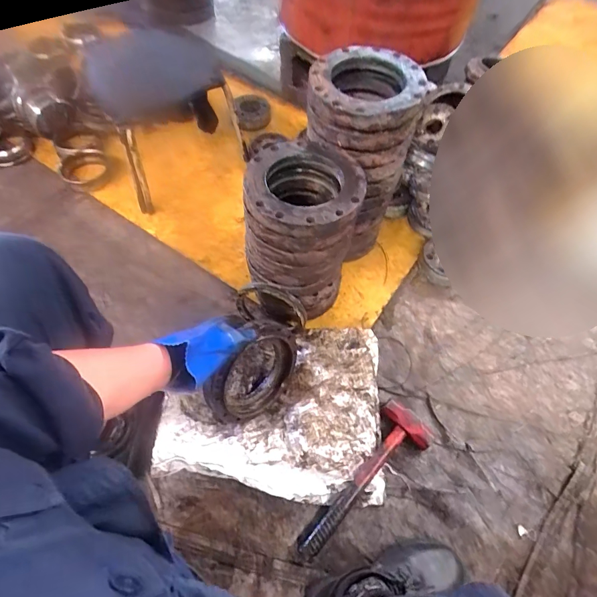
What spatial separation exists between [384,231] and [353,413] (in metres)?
0.471

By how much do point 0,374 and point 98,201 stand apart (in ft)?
3.037

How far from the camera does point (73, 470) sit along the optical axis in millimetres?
384

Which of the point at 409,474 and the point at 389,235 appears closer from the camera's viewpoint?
the point at 409,474

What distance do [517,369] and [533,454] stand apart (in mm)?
176

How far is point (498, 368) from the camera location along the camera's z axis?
830mm

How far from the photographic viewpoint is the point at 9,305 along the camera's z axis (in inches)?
14.94

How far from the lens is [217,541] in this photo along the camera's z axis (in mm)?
658

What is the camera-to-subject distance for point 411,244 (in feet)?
3.173

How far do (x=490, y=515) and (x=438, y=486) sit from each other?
0.333ft

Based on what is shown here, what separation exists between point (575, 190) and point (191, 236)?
3.368 ft

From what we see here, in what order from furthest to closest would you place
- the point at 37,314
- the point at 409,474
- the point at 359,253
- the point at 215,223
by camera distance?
the point at 215,223, the point at 359,253, the point at 409,474, the point at 37,314

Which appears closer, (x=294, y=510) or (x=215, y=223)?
(x=294, y=510)

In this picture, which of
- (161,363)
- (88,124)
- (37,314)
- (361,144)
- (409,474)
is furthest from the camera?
(88,124)

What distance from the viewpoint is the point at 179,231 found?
1037mm

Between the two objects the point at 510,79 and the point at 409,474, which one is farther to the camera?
the point at 510,79

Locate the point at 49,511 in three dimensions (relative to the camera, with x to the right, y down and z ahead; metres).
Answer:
(-0.175, 0.150, 0.266)

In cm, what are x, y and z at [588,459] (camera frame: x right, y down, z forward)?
(57.0, 31.6, 74.2)

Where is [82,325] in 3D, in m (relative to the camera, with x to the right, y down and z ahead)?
(-0.249, 0.031, 0.436)

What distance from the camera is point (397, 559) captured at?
1.996 feet

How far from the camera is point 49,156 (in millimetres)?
1235

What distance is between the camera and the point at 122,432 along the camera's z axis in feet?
2.168

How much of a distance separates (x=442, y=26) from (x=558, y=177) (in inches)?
19.34
